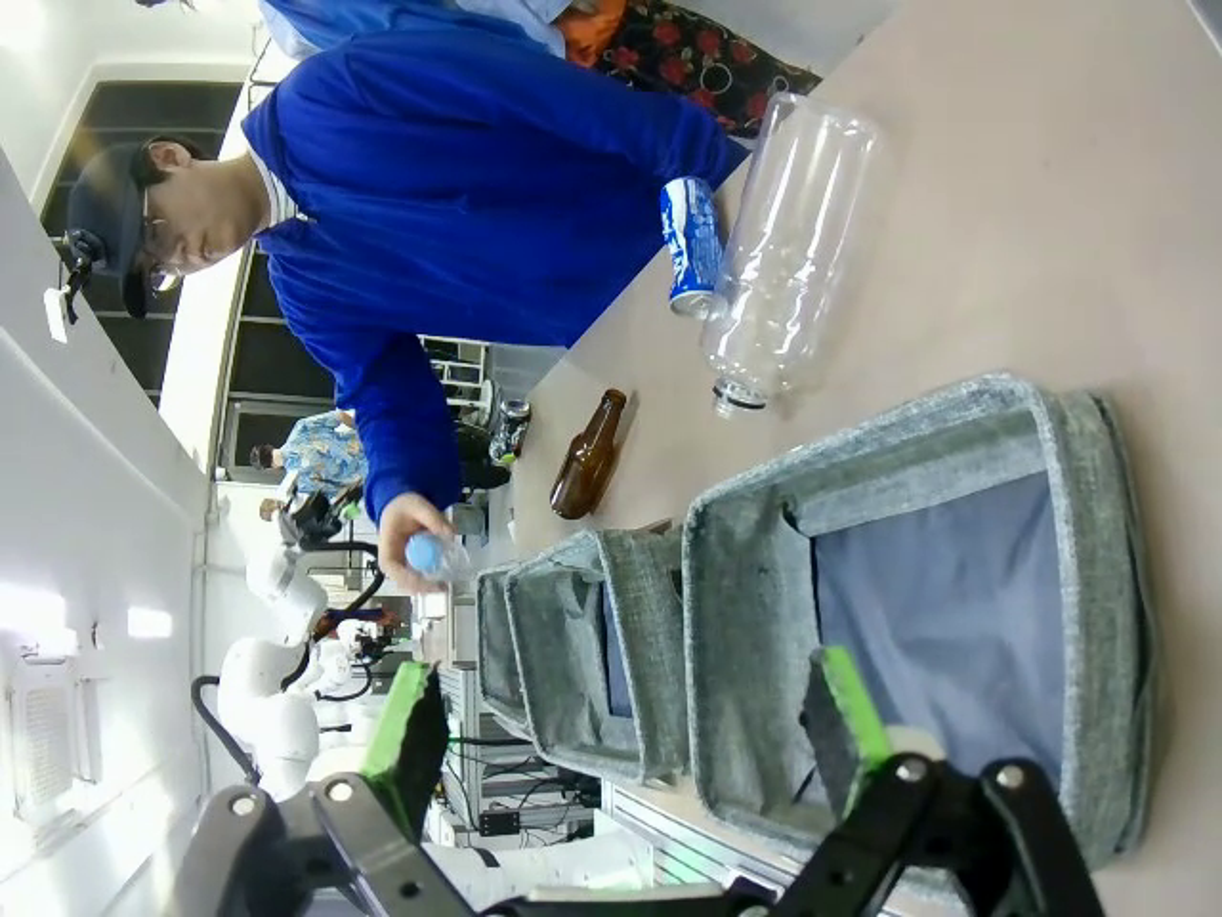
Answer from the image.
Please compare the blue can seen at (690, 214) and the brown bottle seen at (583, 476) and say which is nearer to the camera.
the blue can
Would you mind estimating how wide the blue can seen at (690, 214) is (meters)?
about 0.045 m
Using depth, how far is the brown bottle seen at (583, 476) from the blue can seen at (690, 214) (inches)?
about 13.8 in
